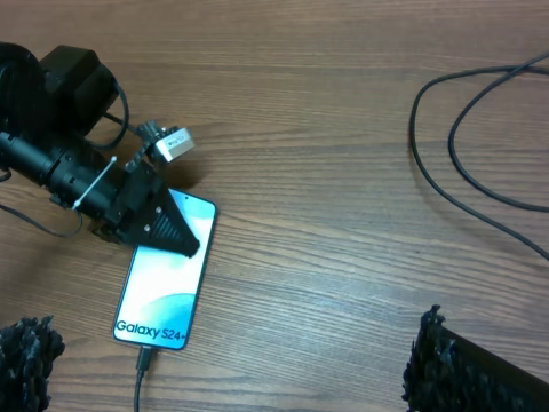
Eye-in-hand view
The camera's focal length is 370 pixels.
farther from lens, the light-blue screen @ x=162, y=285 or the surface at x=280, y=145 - The surface at x=280, y=145.
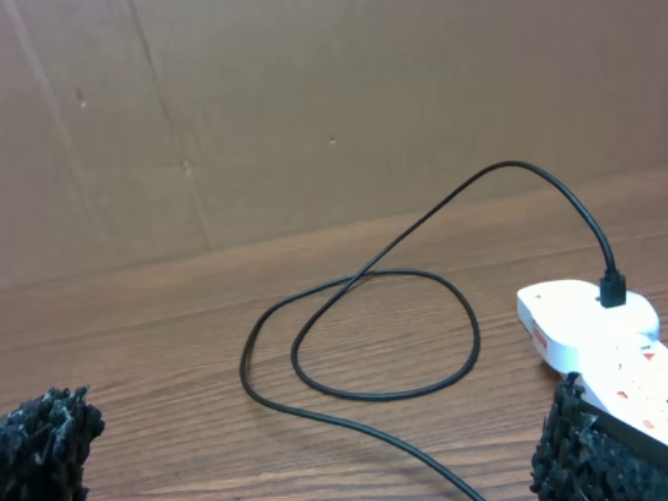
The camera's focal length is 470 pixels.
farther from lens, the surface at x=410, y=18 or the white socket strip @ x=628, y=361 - The surface at x=410, y=18.
